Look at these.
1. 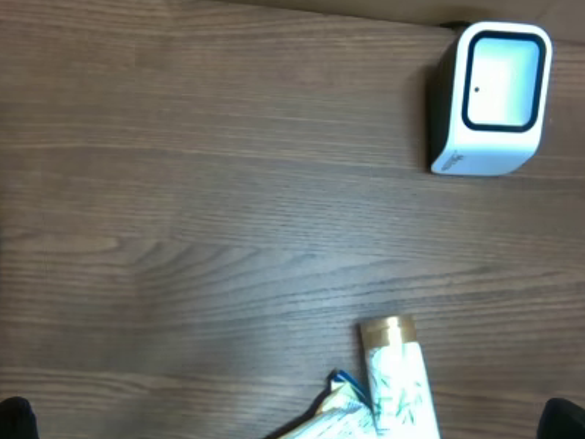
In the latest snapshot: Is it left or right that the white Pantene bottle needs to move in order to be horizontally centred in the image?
Left
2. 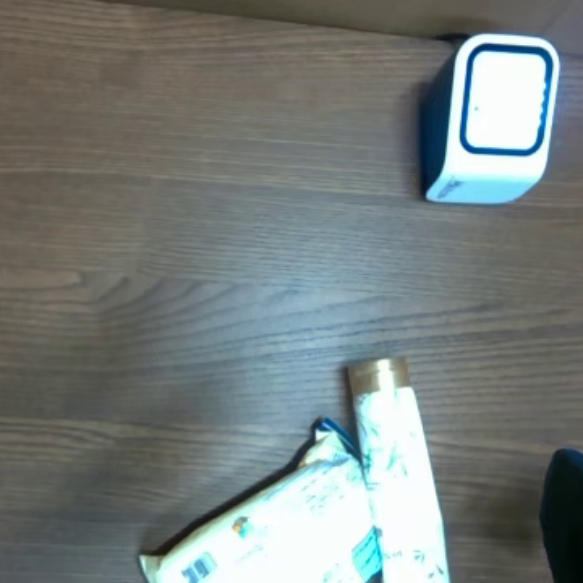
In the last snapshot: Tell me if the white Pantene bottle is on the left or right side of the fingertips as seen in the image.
Right
